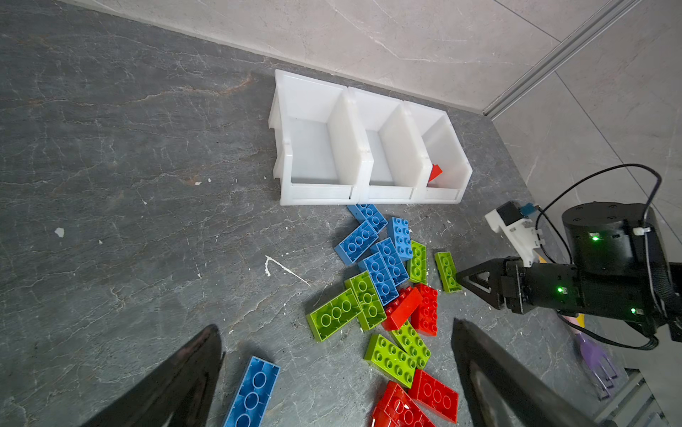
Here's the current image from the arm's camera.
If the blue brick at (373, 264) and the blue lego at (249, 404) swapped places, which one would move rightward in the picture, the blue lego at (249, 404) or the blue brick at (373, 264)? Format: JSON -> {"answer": "the blue lego"}
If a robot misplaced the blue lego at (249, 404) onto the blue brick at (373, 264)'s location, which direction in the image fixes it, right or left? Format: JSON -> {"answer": "left"}
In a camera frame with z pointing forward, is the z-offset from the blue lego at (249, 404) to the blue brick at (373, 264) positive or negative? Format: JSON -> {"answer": "positive"}
